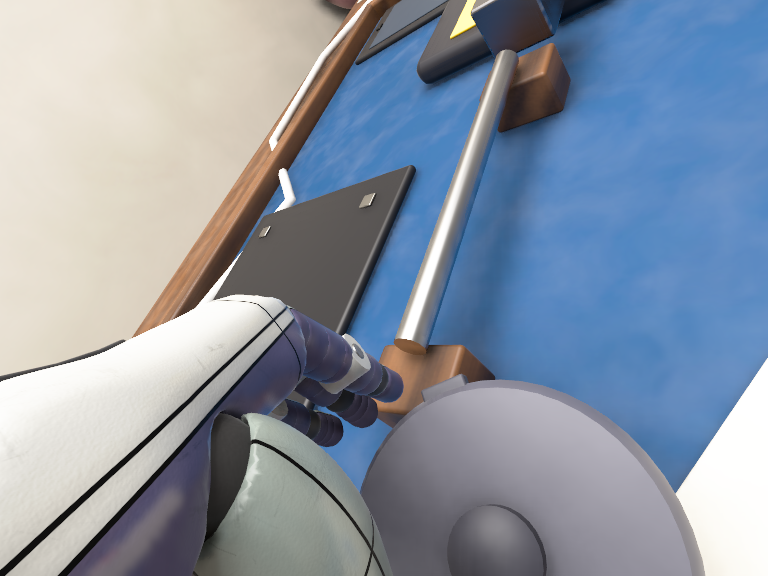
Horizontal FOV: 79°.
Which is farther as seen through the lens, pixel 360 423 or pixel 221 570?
pixel 360 423

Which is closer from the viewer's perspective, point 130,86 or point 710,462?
point 710,462

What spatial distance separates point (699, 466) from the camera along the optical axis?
174 mm

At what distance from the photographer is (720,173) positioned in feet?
0.80

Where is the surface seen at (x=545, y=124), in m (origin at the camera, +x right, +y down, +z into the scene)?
(0.125, -0.126, 0.362)

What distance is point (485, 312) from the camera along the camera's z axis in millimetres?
289

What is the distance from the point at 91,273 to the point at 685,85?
1.15 m

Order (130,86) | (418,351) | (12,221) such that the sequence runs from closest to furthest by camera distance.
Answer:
(418,351) → (12,221) → (130,86)

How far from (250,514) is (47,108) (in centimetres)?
126.6

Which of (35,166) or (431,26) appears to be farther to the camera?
(35,166)

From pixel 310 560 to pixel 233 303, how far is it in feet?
0.20

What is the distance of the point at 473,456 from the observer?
0.464ft

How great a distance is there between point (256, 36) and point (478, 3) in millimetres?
1284

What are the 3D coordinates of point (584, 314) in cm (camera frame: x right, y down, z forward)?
(10.5, 1.4, 24.5)

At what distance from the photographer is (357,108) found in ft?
2.17

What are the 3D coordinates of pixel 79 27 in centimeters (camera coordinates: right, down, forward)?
(-70.4, -60.2, 108.6)

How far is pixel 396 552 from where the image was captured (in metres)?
0.14

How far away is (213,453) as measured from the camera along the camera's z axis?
2.95 inches

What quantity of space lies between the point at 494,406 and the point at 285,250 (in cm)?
39.7

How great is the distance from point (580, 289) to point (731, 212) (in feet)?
0.25

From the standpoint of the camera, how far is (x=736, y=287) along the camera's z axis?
20.6cm

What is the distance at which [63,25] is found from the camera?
1.06 metres

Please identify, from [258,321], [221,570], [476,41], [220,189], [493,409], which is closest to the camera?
[221,570]
